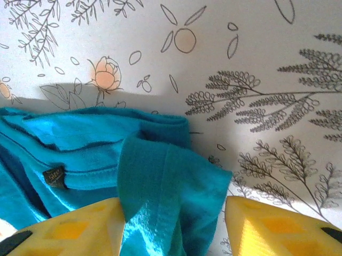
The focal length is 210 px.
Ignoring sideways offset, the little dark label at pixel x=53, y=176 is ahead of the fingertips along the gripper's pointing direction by 36 millimeters.
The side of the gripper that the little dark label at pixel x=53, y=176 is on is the left.
